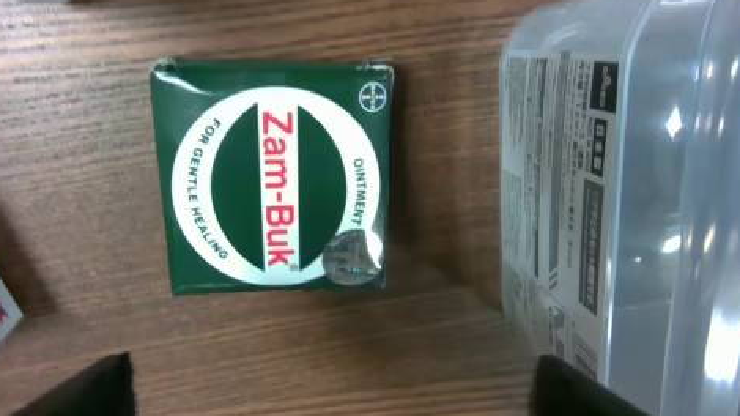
The physical width of the green Zam-Buk box comes out to 2.3 inches.
In camera coordinates, the green Zam-Buk box has a depth of 5.1 inches.
